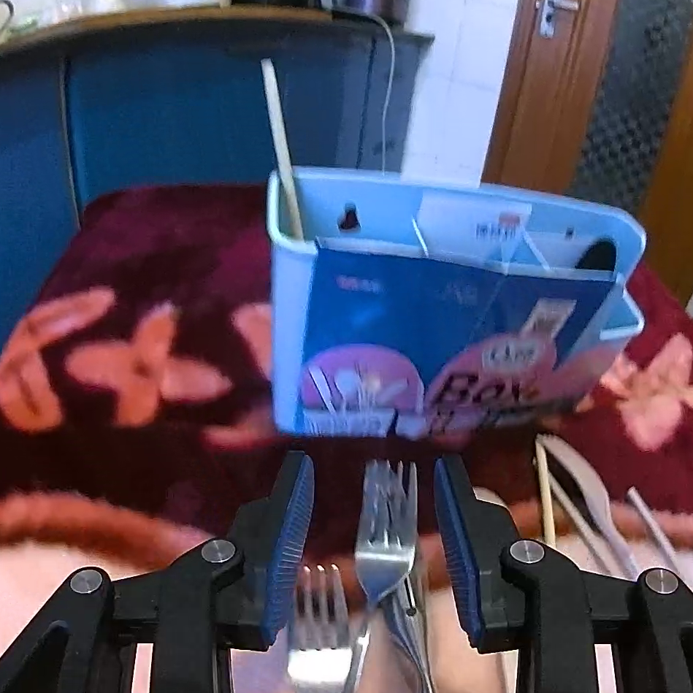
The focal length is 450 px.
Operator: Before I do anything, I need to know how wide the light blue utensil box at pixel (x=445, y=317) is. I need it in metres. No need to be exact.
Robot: 0.12 m.
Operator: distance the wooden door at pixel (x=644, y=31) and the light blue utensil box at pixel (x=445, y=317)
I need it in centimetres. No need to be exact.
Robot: 145 cm.
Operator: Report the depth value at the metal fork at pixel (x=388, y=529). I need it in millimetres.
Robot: 180 mm.
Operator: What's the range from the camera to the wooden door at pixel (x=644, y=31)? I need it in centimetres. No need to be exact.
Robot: 94 cm.
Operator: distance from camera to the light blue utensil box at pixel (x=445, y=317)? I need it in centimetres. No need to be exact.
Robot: 17 cm.
